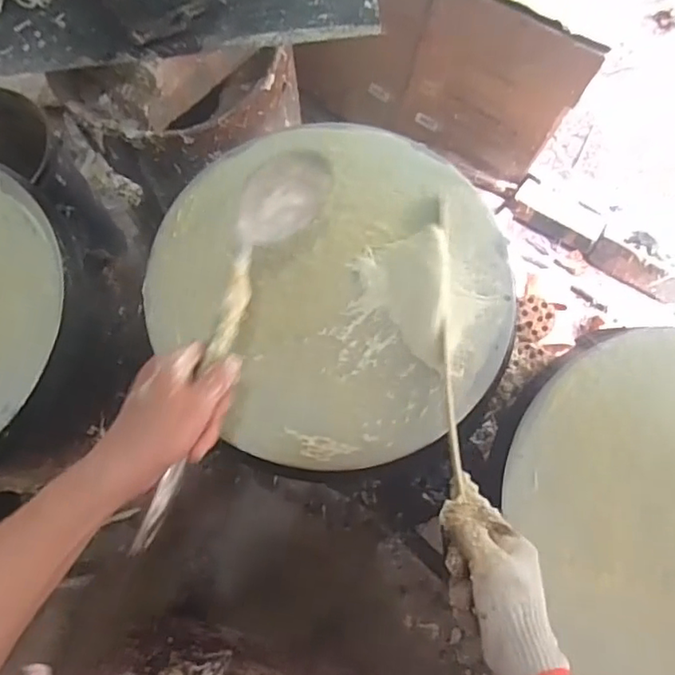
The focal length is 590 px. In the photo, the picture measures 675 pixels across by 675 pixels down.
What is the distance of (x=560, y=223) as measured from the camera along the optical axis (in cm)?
155.0

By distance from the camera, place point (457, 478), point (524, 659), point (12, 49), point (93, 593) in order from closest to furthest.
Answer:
point (524, 659)
point (457, 478)
point (12, 49)
point (93, 593)

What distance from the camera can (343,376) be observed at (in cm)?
60.7

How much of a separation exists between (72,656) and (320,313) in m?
1.07

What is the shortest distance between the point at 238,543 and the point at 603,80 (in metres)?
1.89

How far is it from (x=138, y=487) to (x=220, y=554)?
1.03 meters

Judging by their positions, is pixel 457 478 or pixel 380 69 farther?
pixel 380 69

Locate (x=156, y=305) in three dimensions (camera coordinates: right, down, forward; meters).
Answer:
(-0.193, -0.035, 0.631)

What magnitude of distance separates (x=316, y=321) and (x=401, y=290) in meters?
0.10

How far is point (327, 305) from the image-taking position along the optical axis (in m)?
0.62

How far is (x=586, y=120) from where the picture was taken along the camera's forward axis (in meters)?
1.83

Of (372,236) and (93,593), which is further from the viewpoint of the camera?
(93,593)

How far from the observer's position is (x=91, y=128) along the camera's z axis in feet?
2.74

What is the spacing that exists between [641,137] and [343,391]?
1.90 m

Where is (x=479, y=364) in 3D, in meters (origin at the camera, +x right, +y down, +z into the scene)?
(0.149, 0.028, 0.622)

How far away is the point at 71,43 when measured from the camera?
73.9 cm

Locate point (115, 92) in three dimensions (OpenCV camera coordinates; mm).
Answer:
(-310, -342, 824)

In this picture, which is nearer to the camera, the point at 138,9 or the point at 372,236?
the point at 372,236

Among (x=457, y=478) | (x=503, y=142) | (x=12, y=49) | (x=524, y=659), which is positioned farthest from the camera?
(x=503, y=142)

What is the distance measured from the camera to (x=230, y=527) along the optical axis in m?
1.36

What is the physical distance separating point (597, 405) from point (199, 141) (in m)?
0.63

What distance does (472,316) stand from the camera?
0.63 meters

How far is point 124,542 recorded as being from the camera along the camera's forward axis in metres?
1.30
